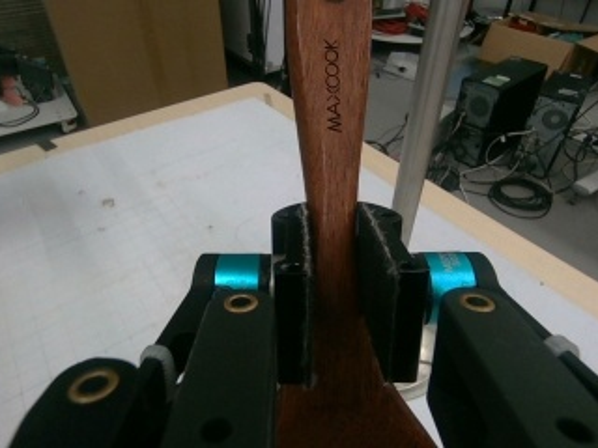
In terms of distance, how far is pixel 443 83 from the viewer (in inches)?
9.22

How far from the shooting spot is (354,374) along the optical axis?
3.89 inches

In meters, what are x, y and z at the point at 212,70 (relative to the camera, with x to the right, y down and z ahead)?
(-0.459, -0.814, 2.127)

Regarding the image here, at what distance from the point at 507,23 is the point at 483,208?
1551 millimetres

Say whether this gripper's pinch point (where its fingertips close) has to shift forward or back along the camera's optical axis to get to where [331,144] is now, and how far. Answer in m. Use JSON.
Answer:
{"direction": "back", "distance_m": 0.022}

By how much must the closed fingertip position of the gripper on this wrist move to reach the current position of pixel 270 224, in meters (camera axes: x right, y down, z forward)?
(-0.043, -0.005, 0.397)

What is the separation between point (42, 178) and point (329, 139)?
2.091 ft

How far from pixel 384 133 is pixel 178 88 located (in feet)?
3.555

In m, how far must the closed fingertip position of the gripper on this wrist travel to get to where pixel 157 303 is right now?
0.349

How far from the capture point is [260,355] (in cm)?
5.3

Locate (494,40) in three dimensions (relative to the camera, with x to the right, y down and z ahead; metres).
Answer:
(1.159, -1.094, 2.415)

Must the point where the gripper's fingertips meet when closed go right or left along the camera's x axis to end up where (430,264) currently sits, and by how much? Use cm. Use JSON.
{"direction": "right", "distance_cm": 1.9}

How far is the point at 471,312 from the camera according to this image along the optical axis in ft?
0.204

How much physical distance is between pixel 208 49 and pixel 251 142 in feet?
5.356

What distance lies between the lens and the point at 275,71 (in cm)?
213.7

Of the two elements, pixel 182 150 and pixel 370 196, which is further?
pixel 182 150

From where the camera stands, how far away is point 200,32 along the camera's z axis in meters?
1.989

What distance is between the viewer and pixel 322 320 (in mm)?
97

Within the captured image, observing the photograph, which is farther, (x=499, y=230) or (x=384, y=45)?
(x=384, y=45)

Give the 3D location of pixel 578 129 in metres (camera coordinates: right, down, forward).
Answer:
(1.336, -0.452, 1.952)

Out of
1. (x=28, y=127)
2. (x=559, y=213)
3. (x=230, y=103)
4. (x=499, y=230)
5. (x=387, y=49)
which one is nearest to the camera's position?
(x=499, y=230)

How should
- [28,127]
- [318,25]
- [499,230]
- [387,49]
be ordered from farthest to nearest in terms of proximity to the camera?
[387,49] → [28,127] → [499,230] → [318,25]

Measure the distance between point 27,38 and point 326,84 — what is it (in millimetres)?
2743

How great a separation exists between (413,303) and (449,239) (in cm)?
44.8

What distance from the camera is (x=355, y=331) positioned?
98 mm

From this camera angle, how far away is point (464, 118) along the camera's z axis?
1.694 m

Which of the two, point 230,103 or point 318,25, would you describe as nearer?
point 318,25
